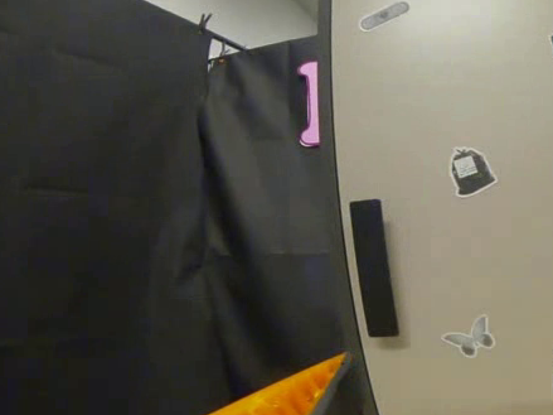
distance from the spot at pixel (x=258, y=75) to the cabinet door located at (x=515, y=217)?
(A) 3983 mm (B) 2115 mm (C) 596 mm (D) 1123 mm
(D)

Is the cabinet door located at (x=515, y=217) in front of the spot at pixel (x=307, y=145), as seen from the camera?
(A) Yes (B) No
(A)

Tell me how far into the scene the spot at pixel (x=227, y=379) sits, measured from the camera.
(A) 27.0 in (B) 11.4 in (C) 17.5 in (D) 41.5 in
(D)

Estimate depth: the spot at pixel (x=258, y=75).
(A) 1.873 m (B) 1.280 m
(B)

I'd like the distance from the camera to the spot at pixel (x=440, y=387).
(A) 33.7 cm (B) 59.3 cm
(A)

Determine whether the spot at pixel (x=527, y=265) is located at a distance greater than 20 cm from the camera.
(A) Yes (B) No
(A)

